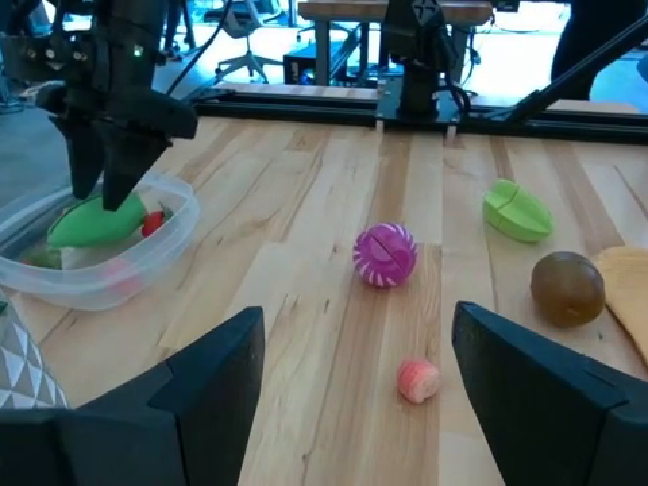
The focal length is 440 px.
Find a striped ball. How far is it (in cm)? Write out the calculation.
Location: (385, 247)
Endpoints: (385, 223), (385, 286)
Apparent span = 286 - 223 = 63 px
True span ≈ 5.4 cm
Depth = focal length × true span / apparent span = 440 × 5.4 / 63 = 37.7 cm
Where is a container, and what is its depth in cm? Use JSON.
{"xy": [93, 288], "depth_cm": 33.6}
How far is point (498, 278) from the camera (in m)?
0.393
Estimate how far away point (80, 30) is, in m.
0.342
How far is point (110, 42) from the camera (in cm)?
35.0
